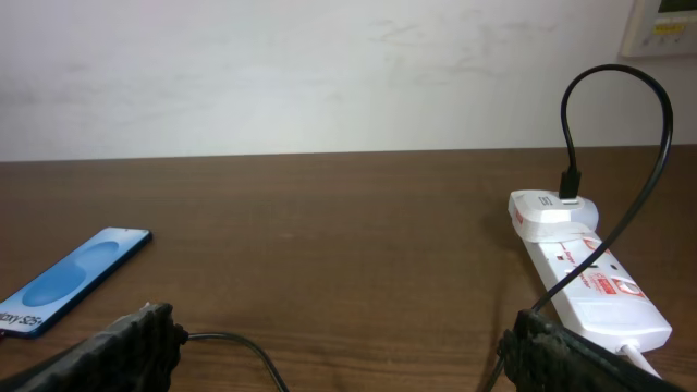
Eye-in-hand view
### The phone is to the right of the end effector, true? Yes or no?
No

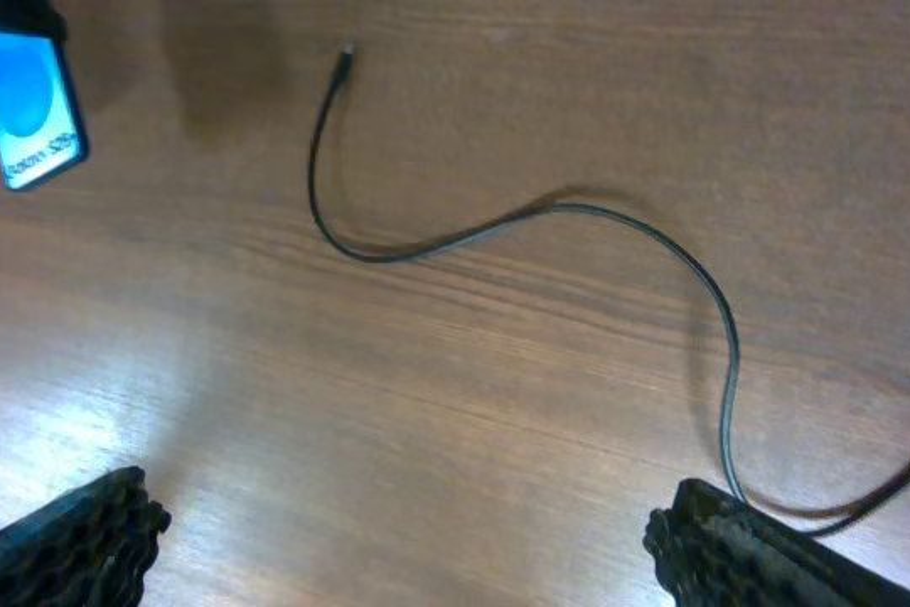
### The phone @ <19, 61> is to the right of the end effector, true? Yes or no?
No

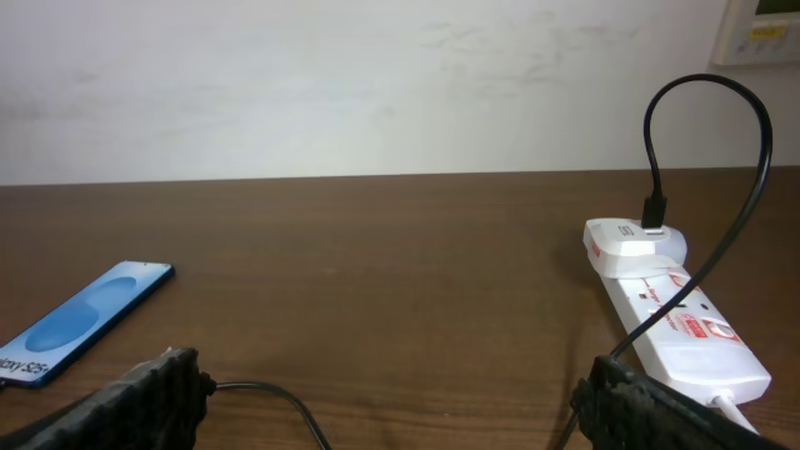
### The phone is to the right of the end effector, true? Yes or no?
No

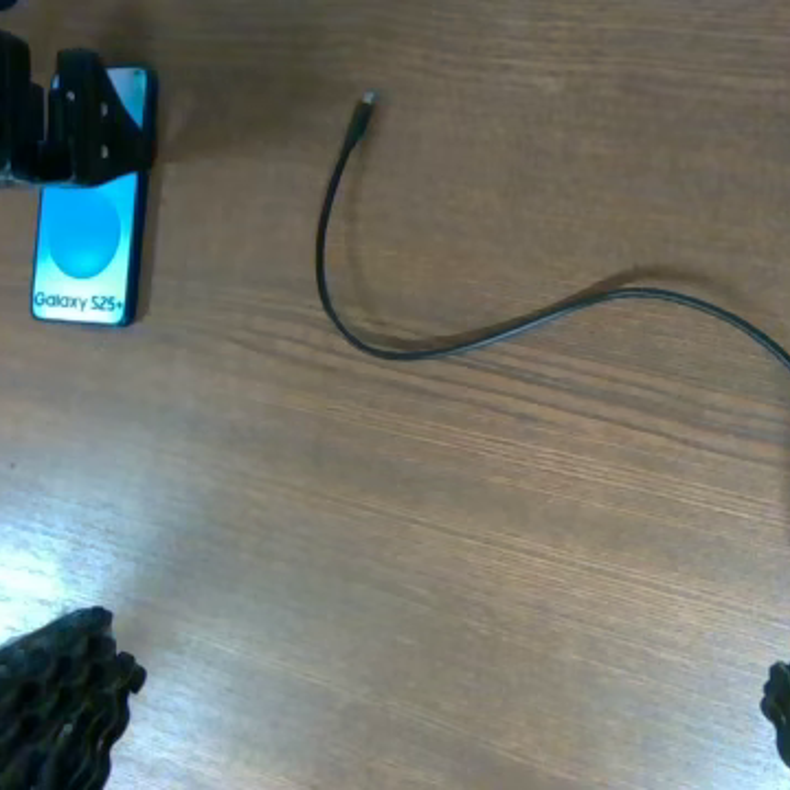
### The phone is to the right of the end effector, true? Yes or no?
No

